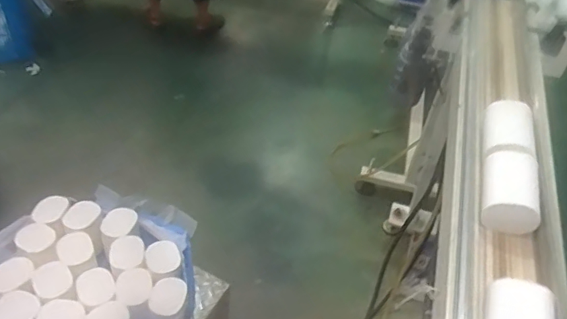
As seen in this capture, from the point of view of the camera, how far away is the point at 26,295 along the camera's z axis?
1.076 meters

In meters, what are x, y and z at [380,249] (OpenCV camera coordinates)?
(0.430, 0.400, 2.162)

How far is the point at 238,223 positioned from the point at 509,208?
62.14 inches

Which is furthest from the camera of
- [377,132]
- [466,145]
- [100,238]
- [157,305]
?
[377,132]

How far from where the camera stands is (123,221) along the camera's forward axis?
4.205ft

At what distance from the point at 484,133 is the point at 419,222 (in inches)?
44.50

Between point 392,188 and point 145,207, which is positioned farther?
point 392,188

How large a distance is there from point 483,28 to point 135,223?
3.476 ft

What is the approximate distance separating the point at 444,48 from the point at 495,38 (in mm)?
257

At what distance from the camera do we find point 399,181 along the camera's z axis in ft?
7.595

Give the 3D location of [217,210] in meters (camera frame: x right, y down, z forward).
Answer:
(-0.312, 0.245, 2.314)

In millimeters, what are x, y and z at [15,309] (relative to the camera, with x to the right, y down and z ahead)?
(-582, 326, 1055)

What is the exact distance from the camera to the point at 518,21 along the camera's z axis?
1369mm

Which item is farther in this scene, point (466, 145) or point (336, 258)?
point (336, 258)

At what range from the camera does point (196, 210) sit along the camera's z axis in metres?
2.313

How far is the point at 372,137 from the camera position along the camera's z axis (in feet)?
8.899

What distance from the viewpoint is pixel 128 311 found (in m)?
1.103

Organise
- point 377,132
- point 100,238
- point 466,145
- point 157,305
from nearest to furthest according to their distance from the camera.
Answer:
point 466,145, point 157,305, point 100,238, point 377,132

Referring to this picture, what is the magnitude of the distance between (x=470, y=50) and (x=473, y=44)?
0.018 meters

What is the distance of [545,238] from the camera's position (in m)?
0.861

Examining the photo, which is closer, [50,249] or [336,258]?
[50,249]

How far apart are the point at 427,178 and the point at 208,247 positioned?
3.470 ft

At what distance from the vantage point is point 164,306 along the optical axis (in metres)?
1.120
